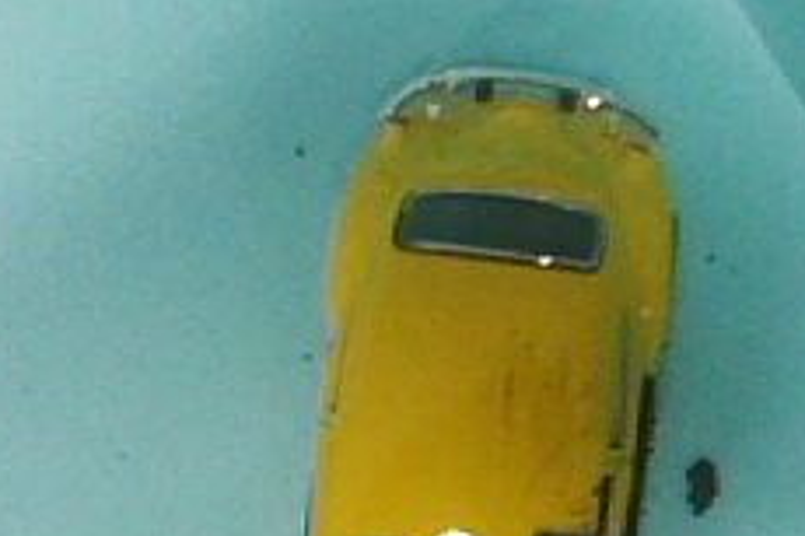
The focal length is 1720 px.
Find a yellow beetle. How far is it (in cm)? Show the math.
Location: (502, 268)
Opposite edges: (316, 469), (633, 501)
Span in pixels = √((633 − 316)² + (501 − 469)²) = 319 px
Real span ≈ 3.9 cm
Distance from the camera = focal length × real span ÷ span in pixels = 1720 × 3.9 ÷ 319 = 21.0 cm
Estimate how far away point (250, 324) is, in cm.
24.7
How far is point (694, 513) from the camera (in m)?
0.240
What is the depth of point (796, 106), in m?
0.243
